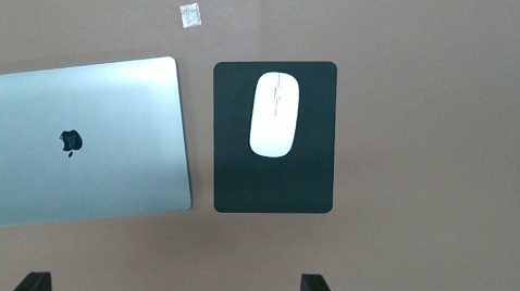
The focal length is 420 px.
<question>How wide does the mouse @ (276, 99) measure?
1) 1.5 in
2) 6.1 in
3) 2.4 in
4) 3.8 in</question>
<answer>3</answer>
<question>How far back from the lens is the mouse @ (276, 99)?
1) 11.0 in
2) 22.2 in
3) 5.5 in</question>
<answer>2</answer>
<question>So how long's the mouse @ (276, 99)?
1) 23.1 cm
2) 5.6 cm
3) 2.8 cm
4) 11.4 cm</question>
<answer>4</answer>
